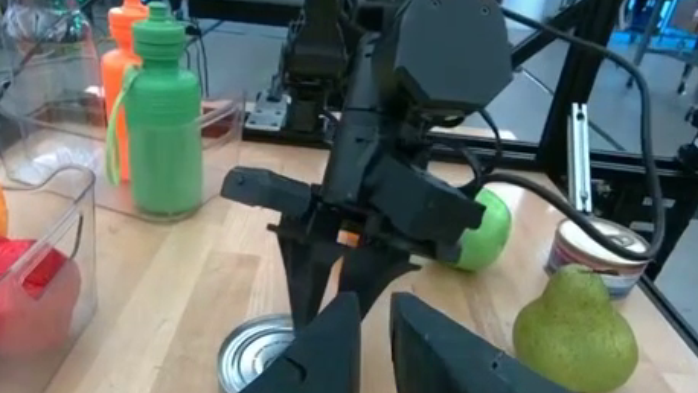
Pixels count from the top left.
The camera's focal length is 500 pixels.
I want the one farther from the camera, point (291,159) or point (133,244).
I think point (291,159).

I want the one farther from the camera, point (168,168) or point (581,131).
I think point (581,131).

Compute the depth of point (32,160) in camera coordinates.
I'd say 20.5 inches.

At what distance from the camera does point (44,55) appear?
Around 18.6 inches.

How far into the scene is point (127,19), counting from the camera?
Somewhere near 18.7 inches.

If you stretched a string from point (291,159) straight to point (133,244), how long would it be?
10.5 inches

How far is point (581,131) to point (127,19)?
Just about 22.4 inches.

